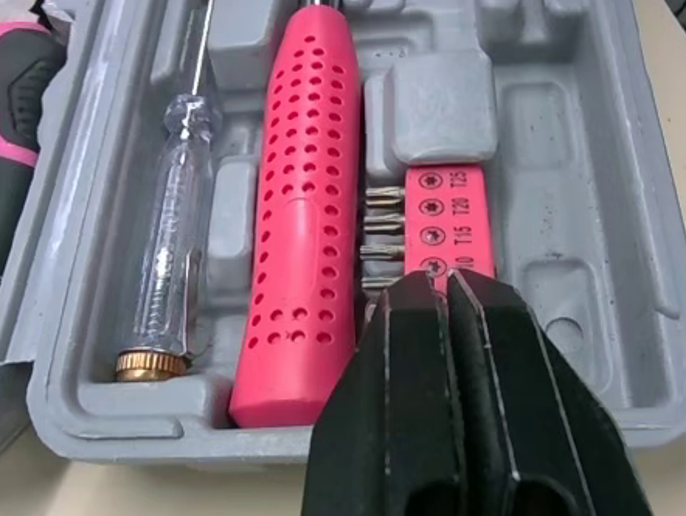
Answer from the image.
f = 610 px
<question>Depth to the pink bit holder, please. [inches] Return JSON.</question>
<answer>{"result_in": 4.8}</answer>
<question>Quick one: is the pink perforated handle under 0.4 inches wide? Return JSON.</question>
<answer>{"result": false}</answer>
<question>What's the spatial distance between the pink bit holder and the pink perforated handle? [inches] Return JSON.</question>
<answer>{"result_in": 1.1}</answer>
